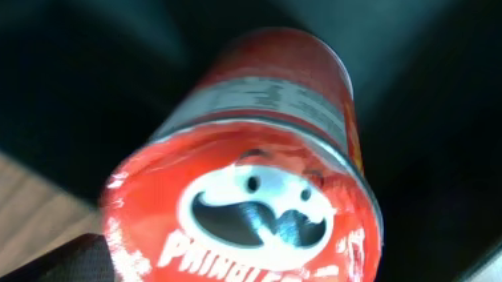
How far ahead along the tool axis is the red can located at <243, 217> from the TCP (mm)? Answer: Close to 10 mm.
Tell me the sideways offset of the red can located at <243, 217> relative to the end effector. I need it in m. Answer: 0.014 m to the left, more or less.
